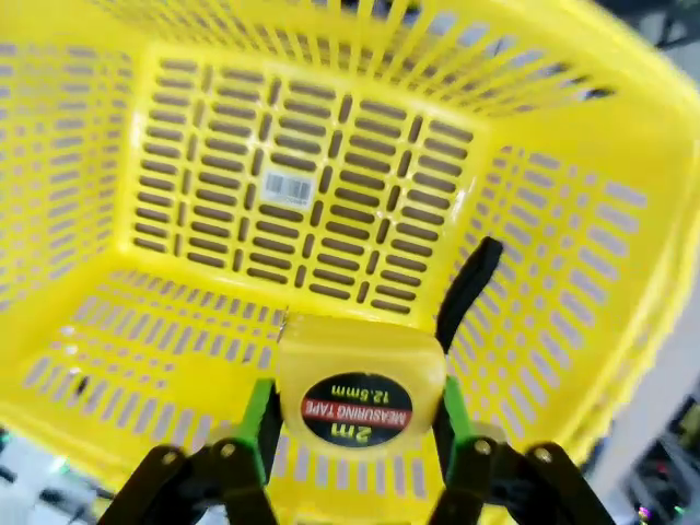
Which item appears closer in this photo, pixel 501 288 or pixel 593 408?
pixel 593 408

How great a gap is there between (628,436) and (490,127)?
1.403 feet

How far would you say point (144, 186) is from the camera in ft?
0.90

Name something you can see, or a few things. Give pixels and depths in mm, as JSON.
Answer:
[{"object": "tape measure", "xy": [360, 395], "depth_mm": 118}]

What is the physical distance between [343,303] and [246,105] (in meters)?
0.16

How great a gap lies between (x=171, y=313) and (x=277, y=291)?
83mm

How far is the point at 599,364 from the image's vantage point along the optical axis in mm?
152

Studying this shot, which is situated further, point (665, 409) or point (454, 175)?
point (665, 409)

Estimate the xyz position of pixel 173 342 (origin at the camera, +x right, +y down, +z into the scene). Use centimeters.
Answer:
(-11.2, 4.5, 24.5)

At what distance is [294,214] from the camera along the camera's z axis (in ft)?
0.92

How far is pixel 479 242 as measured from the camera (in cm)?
26.4

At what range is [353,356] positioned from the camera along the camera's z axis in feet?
0.38

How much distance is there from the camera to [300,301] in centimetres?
30.6

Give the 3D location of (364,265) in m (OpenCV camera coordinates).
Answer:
(0.016, -0.007, 0.296)

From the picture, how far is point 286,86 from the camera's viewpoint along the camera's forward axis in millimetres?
242

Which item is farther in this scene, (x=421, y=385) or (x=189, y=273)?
(x=189, y=273)

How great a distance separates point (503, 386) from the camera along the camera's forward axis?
215 millimetres
